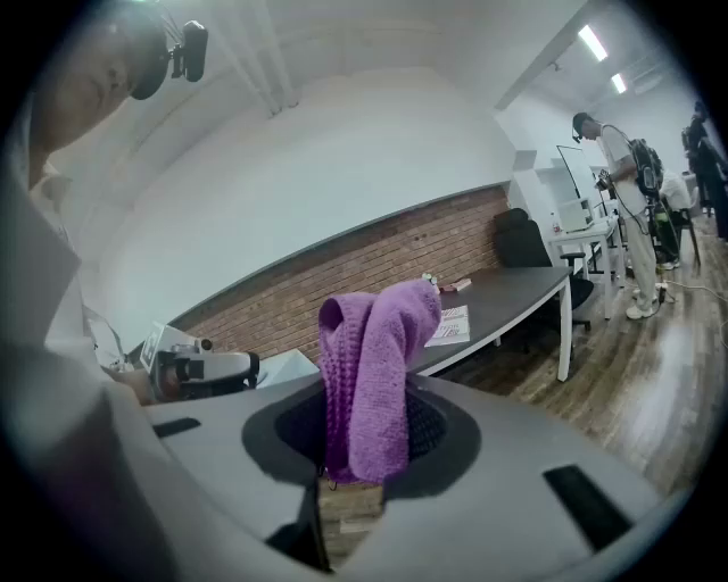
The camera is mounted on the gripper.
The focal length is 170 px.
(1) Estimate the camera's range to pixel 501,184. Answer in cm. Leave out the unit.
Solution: 125
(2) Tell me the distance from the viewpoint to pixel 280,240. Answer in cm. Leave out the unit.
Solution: 113
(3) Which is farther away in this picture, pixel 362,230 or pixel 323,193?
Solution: pixel 362,230
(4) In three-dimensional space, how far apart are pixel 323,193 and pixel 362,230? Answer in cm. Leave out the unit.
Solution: 39
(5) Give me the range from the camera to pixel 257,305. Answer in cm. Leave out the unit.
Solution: 129
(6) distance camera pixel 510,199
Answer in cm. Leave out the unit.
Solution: 129
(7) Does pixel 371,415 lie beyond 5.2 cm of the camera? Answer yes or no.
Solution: yes
